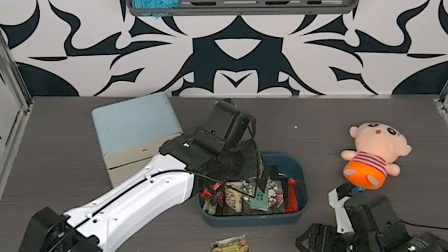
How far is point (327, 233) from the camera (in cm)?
75.4
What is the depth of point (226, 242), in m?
0.954
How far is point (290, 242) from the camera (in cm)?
96.1
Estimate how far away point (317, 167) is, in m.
1.044
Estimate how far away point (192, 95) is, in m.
1.258
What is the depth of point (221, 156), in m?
0.673
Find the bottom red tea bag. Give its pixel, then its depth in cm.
(291, 207), 99.6 cm
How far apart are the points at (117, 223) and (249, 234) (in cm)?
49.8
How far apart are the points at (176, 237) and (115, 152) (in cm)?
22.3
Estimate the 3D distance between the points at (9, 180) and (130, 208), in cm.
66.3
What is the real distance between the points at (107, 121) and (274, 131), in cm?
47.1
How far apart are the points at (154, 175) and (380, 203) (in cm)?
33.2
